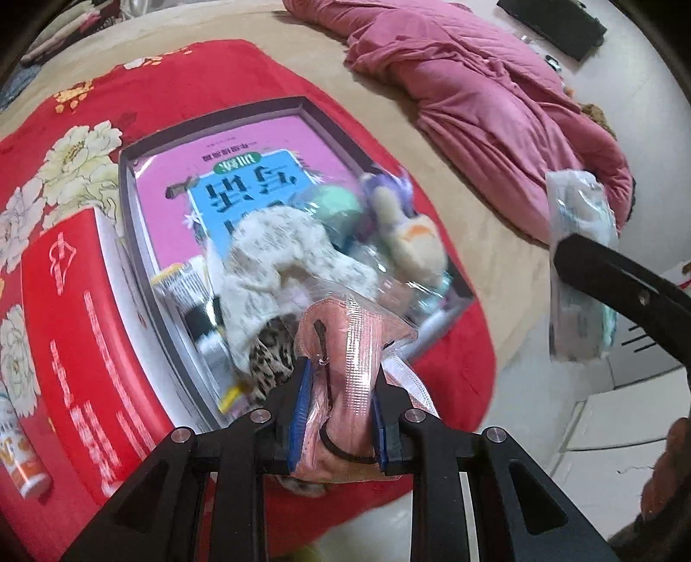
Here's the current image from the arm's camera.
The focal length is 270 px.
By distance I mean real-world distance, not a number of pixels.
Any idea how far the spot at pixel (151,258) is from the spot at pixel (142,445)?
About 15.3 centimetres
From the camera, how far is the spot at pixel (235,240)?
About 13.7 centimetres
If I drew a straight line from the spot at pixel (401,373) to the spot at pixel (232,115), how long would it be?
About 30.0 centimetres
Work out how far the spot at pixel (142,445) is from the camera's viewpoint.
About 7.5 centimetres
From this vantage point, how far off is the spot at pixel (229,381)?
About 15.0 centimetres
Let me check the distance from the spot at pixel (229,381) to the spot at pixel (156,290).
About 8.7 centimetres
